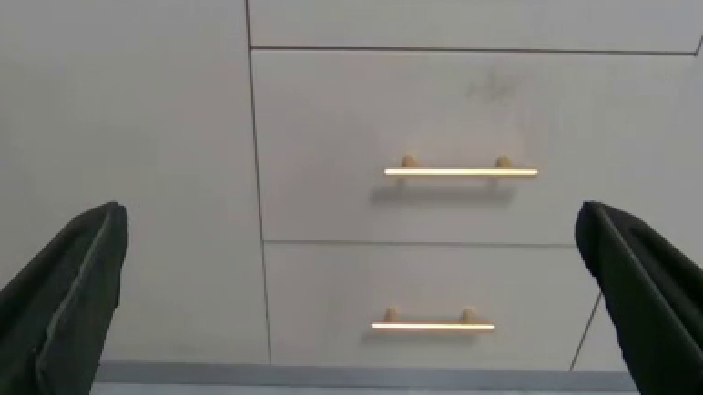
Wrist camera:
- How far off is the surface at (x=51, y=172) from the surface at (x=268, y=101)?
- Approximately 239 mm.
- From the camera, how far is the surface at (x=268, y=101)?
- Approximately 548 mm.
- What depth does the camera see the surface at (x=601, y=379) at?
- Approximately 845 mm.
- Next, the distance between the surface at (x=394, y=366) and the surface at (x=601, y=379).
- Approximately 311 mm.
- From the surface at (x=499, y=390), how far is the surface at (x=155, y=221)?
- Approximately 535 mm.
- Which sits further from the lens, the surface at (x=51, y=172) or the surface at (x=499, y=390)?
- The surface at (x=499, y=390).
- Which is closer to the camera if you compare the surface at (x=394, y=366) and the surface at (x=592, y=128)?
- The surface at (x=592, y=128).
